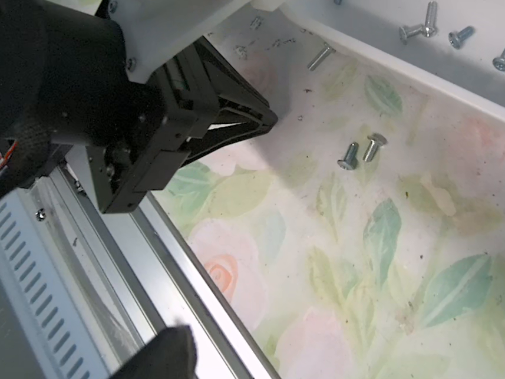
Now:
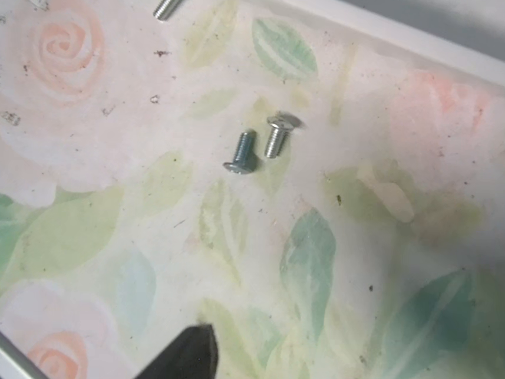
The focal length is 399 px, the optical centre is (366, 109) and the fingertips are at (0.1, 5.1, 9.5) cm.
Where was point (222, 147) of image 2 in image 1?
[337, 152]
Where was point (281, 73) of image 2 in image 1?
[379, 110]
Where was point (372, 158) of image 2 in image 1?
[431, 170]
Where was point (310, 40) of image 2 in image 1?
[400, 91]
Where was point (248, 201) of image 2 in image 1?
[348, 188]
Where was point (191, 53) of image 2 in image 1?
[325, 92]
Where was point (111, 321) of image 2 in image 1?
[255, 252]
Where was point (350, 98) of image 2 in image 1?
[421, 130]
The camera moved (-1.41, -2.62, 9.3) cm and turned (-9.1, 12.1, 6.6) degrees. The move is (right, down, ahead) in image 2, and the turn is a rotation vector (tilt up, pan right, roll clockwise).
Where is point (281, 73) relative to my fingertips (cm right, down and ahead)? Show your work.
In image 1: (379, 110)
Lens distortion: small, but non-square pixels can throw off triangulation
Estimated depth ≈ 17.8 cm
Right of the camera = (x − centre x) × depth / focal length = (281 − 366) × 17.8 / 399 = -3.8 cm
Down from the camera = (y − centre y) × depth / focal length = (73 − 109) × 17.8 / 399 = -1.6 cm
From the fingertips = (right, down, depth) − fingertips = (-3.8, -1.6, 17.8) − (0.1, 5.1, 9.5) = (-3.9, -6.7, 8.3) cm
Between the fingers? no
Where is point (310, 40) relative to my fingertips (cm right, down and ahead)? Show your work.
In image 1: (400, 91)
Lens distortion: small, but non-square pixels can throw off triangulation
Estimated depth ≈ 17.8 cm
Right of the camera ≈ -2.5 cm
Down from the camera ≈ -2.9 cm
From the fingertips = (right, down, depth) − fingertips = (-2.5, -2.9, 17.8) − (0.1, 5.1, 9.5) = (-2.6, -8.0, 8.3) cm
Between the fingers? no
